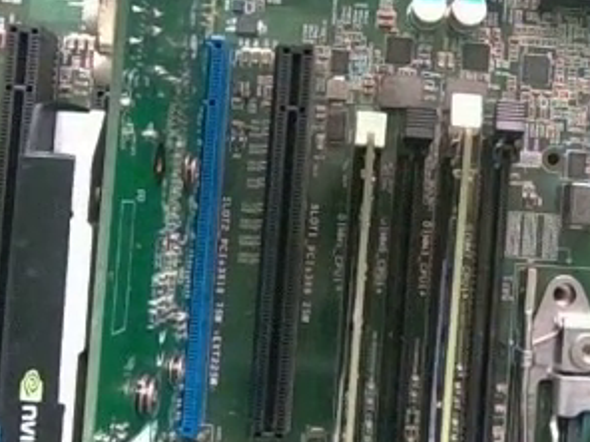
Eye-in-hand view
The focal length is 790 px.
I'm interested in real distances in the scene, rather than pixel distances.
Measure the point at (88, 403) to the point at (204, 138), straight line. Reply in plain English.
roughly 75 mm

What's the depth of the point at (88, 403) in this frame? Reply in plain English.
That's 121 mm.

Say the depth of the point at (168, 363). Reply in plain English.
About 164 mm.

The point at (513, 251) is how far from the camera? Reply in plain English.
It's about 185 mm away.

